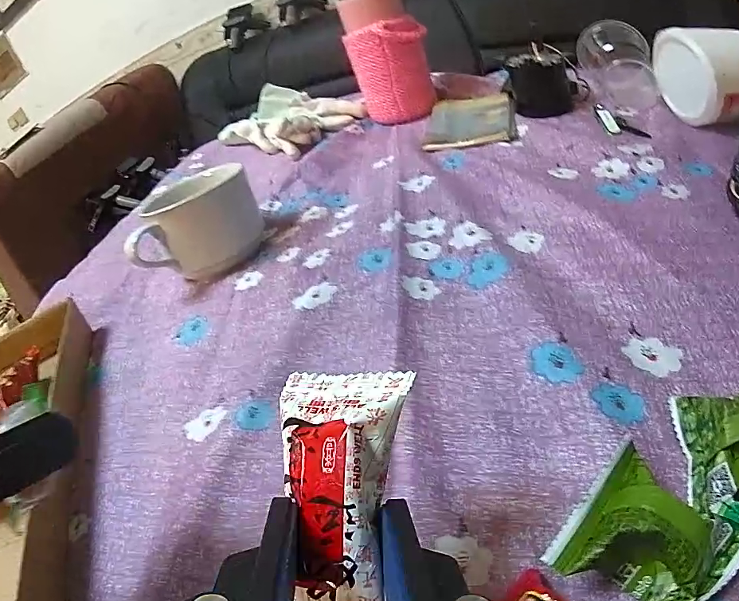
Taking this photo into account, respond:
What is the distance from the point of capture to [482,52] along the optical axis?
1.224m

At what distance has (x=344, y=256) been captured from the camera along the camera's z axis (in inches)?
12.29

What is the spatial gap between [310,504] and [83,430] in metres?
0.234

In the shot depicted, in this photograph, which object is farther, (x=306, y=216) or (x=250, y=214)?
(x=306, y=216)

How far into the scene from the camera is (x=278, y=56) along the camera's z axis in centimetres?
138.2

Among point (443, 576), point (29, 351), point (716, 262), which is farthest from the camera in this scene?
point (29, 351)

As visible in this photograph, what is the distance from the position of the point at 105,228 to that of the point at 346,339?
1334mm

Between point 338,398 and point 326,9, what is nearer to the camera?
point 338,398

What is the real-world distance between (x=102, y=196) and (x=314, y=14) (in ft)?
2.890

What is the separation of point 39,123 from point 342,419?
2.669 metres

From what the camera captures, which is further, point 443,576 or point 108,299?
point 108,299

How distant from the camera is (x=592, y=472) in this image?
0.157m

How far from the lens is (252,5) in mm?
1475

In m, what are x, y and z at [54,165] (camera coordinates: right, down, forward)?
(-0.924, -0.450, 1.218)

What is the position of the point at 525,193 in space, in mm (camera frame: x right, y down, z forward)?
(104, -74, 314)

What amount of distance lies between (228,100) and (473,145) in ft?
4.380

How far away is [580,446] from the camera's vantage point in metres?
0.167

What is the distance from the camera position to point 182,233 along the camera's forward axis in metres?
0.320

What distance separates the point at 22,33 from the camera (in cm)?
162.2

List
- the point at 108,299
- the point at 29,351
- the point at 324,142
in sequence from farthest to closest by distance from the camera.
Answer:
the point at 324,142 > the point at 108,299 > the point at 29,351

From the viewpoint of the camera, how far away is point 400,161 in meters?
0.410

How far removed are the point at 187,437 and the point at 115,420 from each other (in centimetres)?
6.9

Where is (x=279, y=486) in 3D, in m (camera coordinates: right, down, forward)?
(-0.038, 0.078, 0.193)
